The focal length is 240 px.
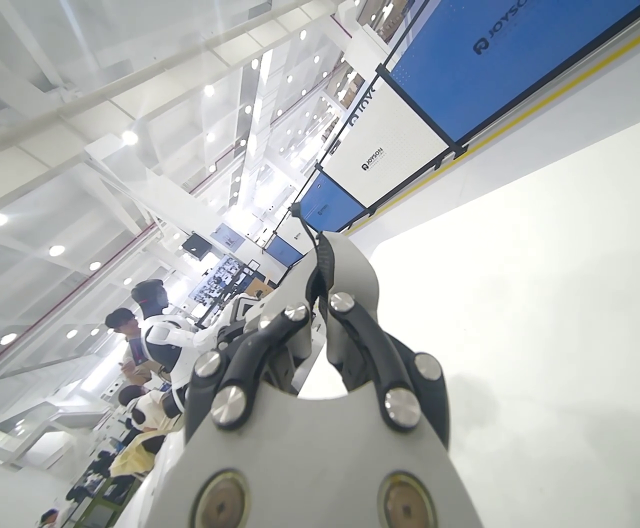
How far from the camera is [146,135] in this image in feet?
17.603

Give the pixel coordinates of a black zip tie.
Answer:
[305, 225]

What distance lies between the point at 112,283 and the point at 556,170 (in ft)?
29.138

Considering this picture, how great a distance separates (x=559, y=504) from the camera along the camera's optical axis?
16.4cm

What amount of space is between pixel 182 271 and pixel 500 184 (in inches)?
284.97

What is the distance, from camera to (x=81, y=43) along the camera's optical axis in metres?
3.910

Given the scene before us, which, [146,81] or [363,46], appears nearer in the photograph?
[146,81]

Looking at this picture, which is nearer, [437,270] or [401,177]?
[437,270]

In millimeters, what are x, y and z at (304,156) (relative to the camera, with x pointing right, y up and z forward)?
(-636, 3249, 7558)

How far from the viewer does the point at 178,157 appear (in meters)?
6.317

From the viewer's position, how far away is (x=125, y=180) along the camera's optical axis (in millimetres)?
4774

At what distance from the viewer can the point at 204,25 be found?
5299 mm

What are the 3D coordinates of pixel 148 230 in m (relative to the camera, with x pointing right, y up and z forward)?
(-5.054, 0.653, 6.404)

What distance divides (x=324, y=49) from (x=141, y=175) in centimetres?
709.1

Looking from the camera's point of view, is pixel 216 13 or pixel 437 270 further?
pixel 216 13

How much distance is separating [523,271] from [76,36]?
6.936 metres

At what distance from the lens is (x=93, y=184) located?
16.438 ft

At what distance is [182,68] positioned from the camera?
17.285ft
